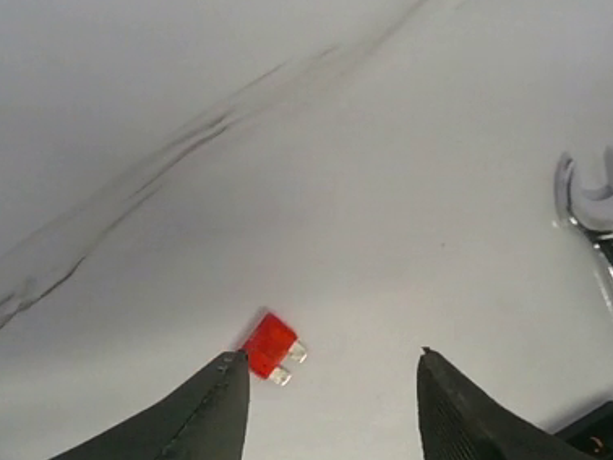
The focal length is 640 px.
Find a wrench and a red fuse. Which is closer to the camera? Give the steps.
Wrench: pixel (600, 214), depth ≈ 24.3 cm
Red fuse: pixel (273, 344), depth ≈ 20.7 cm
Comparison: 20.7 < 24.3
Closer: red fuse
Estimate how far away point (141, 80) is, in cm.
19.4
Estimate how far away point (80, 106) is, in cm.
18.8
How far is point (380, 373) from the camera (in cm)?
22.1
